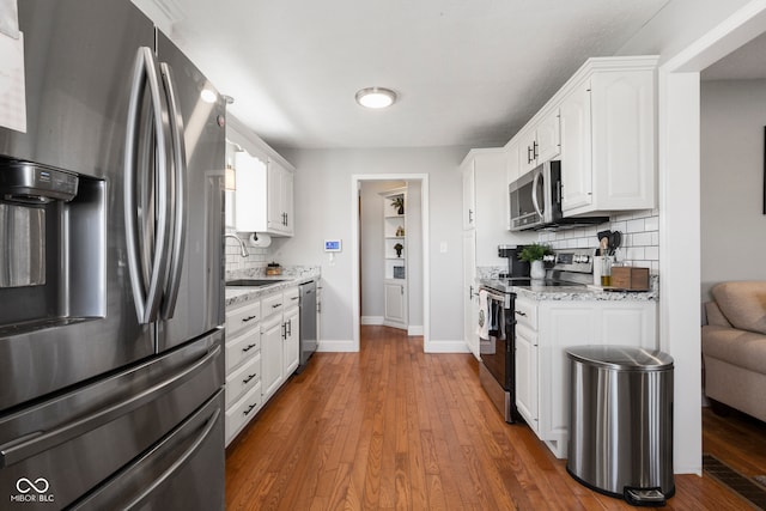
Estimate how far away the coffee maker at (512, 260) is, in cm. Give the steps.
Opposite edges: (514, 244), (514, 277)
Physical span ≈ 31.5 cm
Span in the image = 277 - 244 = 33 px
Focal length ≈ 360 px
Distance = focal length · physical span / span in the image = 360 · 31.5 / 33 = 343.6 cm
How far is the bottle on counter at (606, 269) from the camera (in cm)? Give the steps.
Opposite edges: (606, 255), (604, 286)
Physical span ≈ 19.7 cm
Span in the image = √((606 - 604)² + (286 - 255)²) = 31 px
Distance = focal length · physical span / span in the image = 360 · 19.7 / 31 = 228.8 cm
